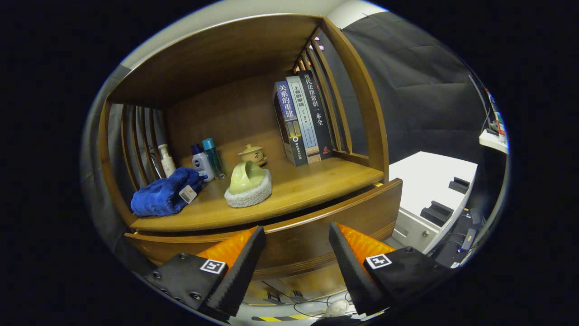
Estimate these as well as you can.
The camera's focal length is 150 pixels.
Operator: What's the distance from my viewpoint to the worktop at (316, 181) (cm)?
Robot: 24.8 cm
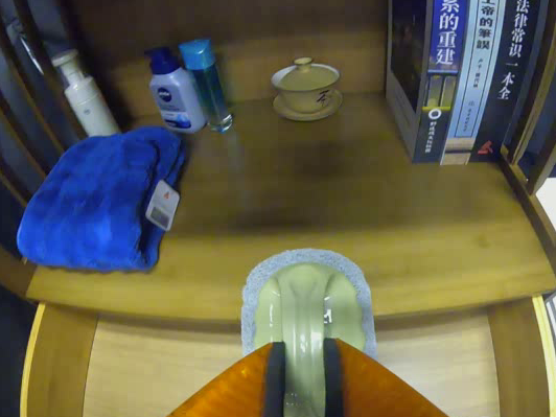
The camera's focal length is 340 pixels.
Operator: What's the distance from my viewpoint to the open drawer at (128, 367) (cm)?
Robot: 36.4 cm
